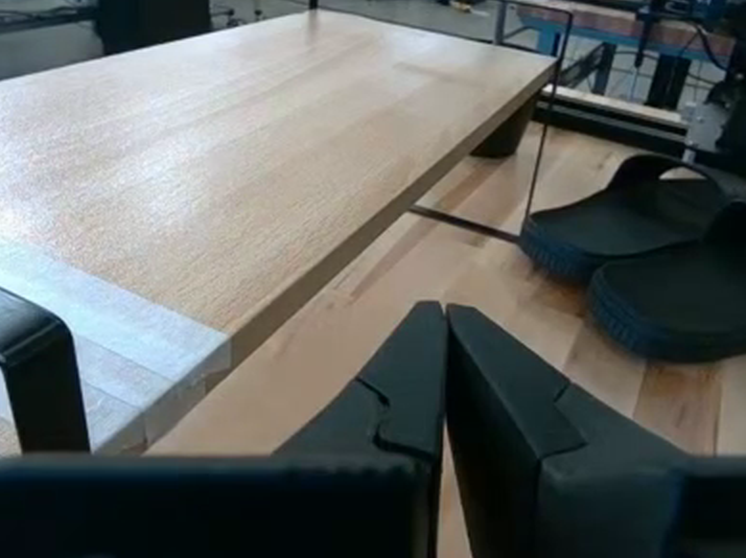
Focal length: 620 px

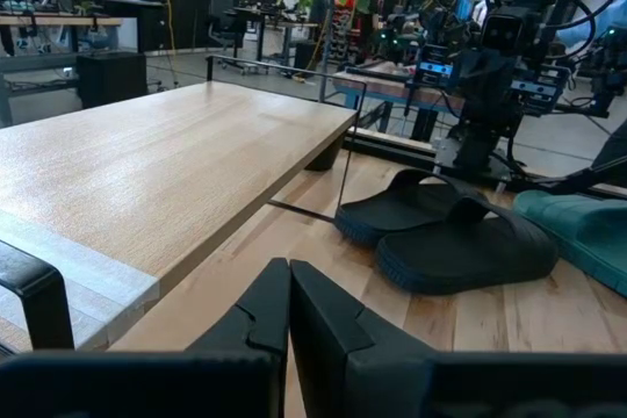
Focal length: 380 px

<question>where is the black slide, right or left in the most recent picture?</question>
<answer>Right.</answer>
